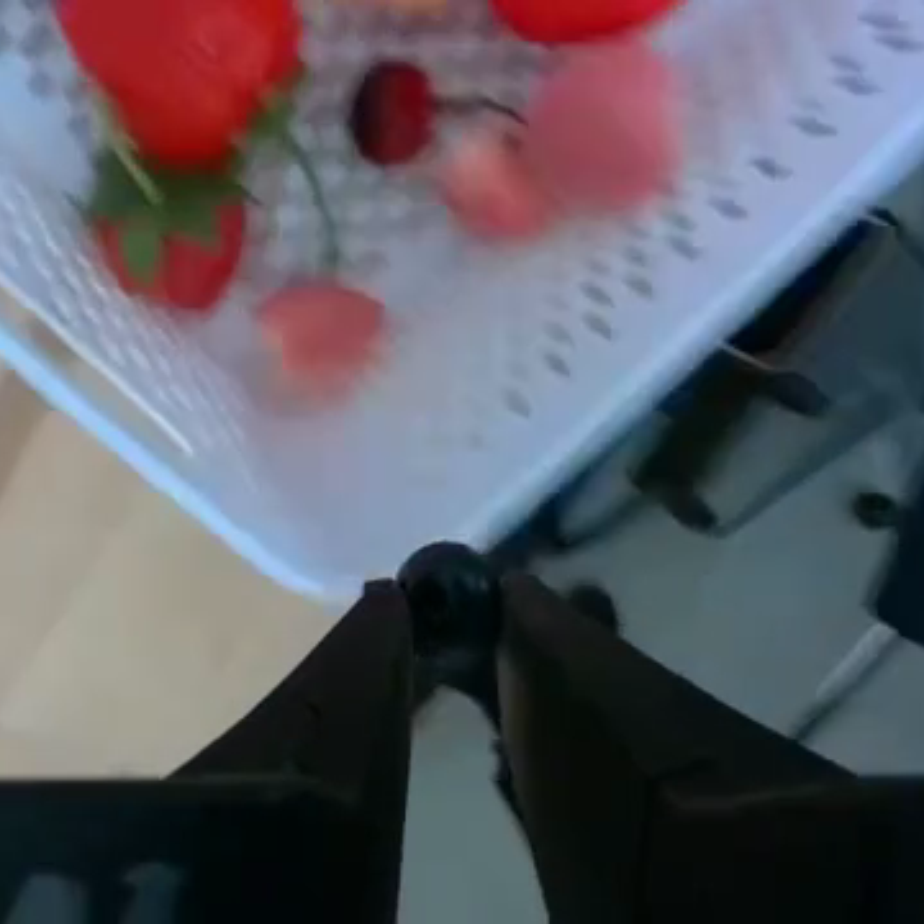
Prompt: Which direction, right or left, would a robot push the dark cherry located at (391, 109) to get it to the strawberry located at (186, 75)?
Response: Left.

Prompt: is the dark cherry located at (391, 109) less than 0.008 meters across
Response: No.

